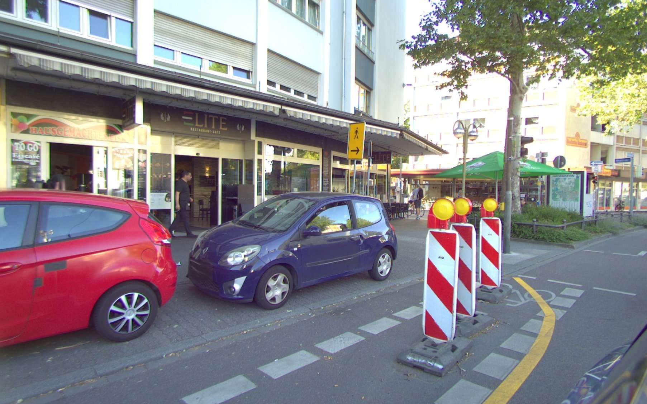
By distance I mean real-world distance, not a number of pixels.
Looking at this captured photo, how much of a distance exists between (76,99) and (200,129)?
116 inches

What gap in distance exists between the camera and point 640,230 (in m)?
14.7

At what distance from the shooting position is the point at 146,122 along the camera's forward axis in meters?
8.89

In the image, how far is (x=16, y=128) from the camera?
7.11m

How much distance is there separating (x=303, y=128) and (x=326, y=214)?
6370mm

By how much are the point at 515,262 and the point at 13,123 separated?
10.9 metres

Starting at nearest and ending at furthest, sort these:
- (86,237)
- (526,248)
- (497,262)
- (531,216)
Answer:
(86,237)
(497,262)
(526,248)
(531,216)

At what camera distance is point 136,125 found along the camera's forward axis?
872cm

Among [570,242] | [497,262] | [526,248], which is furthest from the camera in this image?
[570,242]

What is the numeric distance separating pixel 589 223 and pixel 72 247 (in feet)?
55.2

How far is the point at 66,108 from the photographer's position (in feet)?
25.1

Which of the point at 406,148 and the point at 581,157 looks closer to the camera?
the point at 406,148

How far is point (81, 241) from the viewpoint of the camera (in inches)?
127

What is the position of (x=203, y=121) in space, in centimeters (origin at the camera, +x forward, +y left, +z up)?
(986, 340, 218)

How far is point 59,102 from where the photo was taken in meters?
7.60

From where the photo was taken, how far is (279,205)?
5.54 m

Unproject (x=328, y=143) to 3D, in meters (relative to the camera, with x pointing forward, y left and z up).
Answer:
(14.34, -0.19, 2.26)

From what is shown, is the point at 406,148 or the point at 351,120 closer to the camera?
the point at 351,120

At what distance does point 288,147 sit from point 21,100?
25.0 feet

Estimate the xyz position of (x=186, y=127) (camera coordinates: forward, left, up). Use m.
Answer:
(9.54, 3.74, 1.95)

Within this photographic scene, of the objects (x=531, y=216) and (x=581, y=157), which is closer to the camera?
(x=531, y=216)

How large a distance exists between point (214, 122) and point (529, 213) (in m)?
10.6

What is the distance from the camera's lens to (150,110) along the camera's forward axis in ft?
29.1
